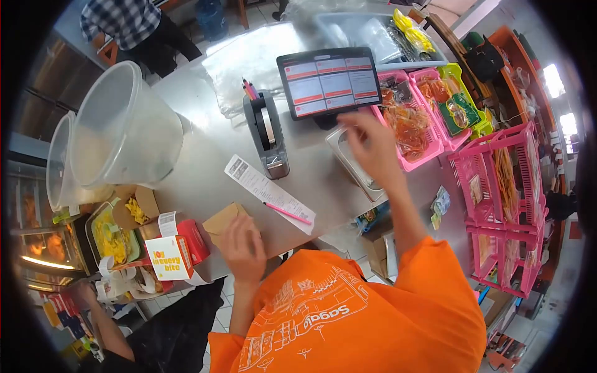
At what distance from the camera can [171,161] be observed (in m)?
0.451

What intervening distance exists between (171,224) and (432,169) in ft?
2.602

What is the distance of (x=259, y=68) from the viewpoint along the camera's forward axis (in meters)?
0.455

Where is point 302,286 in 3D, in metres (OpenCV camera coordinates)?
(0.004, 0.189, 0.327)

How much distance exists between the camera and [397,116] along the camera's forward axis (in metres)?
0.480

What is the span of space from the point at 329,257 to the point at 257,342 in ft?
0.870

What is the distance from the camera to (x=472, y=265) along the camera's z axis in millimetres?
518

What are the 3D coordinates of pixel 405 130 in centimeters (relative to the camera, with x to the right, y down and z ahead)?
(30.4, -16.1, 47.5)

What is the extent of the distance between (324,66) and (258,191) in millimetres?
351

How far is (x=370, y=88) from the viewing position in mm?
423

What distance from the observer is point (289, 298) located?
12.70 inches

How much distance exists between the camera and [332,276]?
32.2cm

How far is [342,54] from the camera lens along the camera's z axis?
378mm

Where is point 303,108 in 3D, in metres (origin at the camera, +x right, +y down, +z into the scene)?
(0.006, -0.179, 0.415)

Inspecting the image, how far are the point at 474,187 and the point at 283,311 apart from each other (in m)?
0.778

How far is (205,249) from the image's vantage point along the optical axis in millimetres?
433

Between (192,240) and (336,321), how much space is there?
369mm

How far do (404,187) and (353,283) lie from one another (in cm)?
17.6
